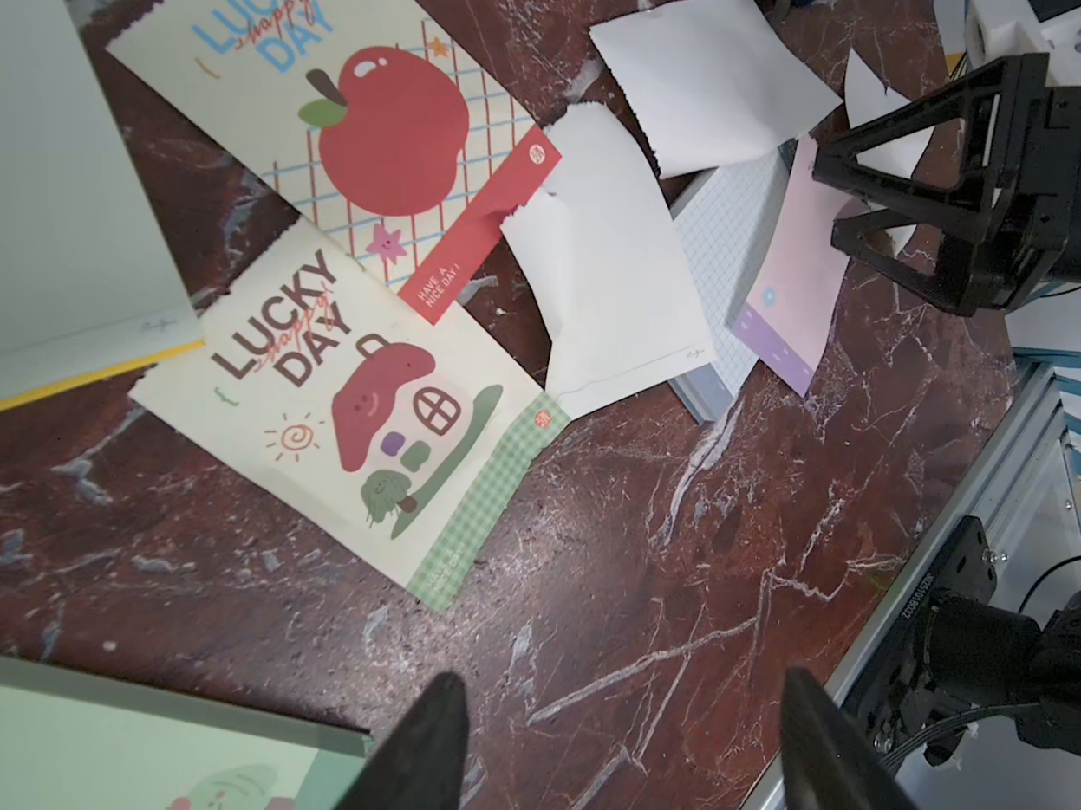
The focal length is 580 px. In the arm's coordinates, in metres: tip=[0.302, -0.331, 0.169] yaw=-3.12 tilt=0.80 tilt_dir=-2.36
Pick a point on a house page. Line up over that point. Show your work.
House page: at (366, 404)
Spot straight below the gripper: (379, 529)
Error right in the picture ≈ -0.004 m
Error up in the picture ≈ 0.042 m
Picture right, in the arm's axes = (cos(yaw), sin(yaw)) = (cos(-3.12), sin(-3.12)) = (-1.000, -0.022)
Picture up, in the arm's axes = (-sin(yaw), cos(yaw)) = (0.022, -1.000)
Move = error right × picture right + error up × picture up = -0.004 × (-1.000, -0.022) + 0.042 × (0.022, -1.000) = (0.005, -0.042) m
Target = tip + move = (0.302, -0.331) + (0.005, -0.042) = (0.307, -0.373) m
Length of the move = √(0.005² + (-0.042)²) = 0.042 m
Lined up already (within 0.02 m)? 0.042 ≥ 0.02, so no
